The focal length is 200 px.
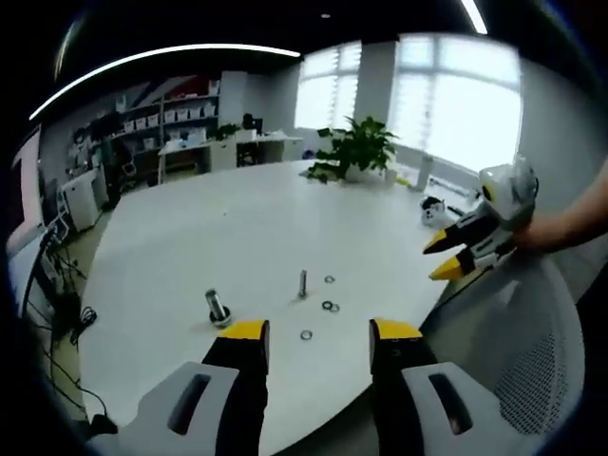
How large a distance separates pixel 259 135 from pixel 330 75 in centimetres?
173.3

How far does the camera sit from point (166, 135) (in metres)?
3.258

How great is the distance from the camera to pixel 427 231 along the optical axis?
2.056 ft

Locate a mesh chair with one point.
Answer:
(532, 351)

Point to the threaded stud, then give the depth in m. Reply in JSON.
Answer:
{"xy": [303, 284], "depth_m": 0.334}

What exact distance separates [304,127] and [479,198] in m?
3.424

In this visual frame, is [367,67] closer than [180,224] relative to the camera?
No

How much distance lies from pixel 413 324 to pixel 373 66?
3.234 m

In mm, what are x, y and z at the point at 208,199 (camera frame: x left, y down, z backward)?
(414, -122, -687)

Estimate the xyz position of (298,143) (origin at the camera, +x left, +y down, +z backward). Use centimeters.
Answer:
(29.6, -147.4, -314.9)

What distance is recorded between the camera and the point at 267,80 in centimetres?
410.6

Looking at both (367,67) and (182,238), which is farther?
(367,67)

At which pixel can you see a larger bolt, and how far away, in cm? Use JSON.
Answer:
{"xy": [218, 310], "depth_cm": 26.2}

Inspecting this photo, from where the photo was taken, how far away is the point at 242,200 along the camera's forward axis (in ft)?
2.299

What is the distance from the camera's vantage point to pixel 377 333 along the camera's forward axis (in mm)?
85

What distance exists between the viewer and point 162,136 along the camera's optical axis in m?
3.192

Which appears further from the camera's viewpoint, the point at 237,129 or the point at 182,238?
the point at 237,129

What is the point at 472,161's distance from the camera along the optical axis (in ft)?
5.611

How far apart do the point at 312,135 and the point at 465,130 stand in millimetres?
2761

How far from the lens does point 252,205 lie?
2.185 feet
